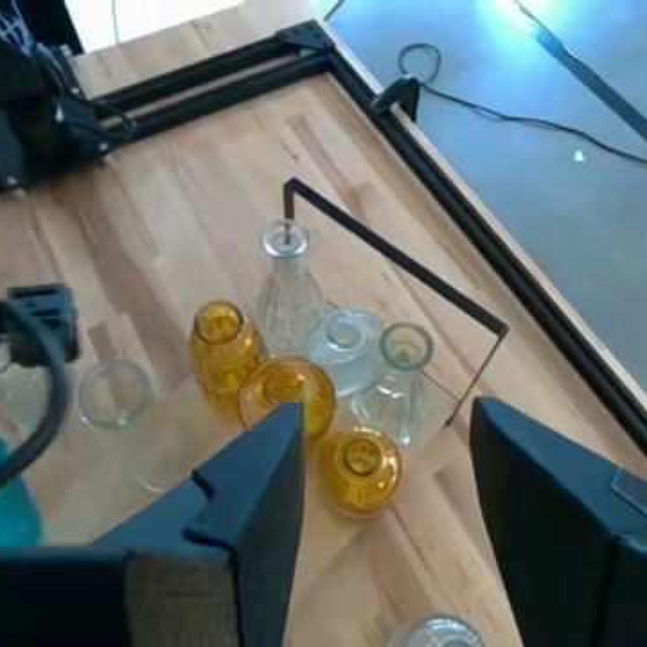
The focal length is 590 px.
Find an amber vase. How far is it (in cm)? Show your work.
Pixel: (225, 344)
Edges: (188, 342), (250, 372)
Apparent span = √((250 − 188)² + (372 − 342)²) = 69 px
Physical span ≈ 5.1 cm
Depth = focal length × physical span ÷ apparent span = 590 × 5.1 ÷ 69 = 43.6 cm
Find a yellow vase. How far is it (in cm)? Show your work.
Pixel: (362, 459)
Edges: (359, 428), (359, 516)
Apparent span = 516 − 428 = 88 px
Physical span ≈ 6.1 cm
Depth = focal length × physical span ÷ apparent span = 590 × 6.1 ÷ 88 = 40.9 cm
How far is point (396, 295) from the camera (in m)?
0.618
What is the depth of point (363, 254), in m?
0.642
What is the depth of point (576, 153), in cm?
189.5
